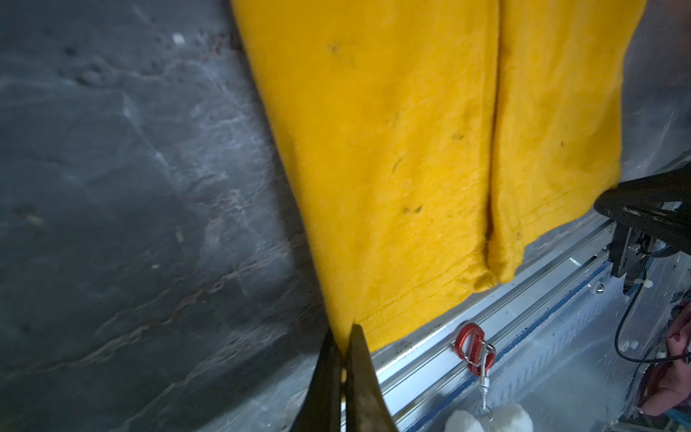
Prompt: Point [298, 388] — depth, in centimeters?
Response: 10.2 cm

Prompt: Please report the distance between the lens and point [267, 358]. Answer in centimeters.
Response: 9.1 cm

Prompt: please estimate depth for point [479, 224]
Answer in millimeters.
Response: 123 mm

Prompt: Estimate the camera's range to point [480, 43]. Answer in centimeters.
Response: 9.1 cm

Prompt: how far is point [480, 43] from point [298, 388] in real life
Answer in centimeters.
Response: 14.8 cm

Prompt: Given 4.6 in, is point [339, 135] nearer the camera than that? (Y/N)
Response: Y

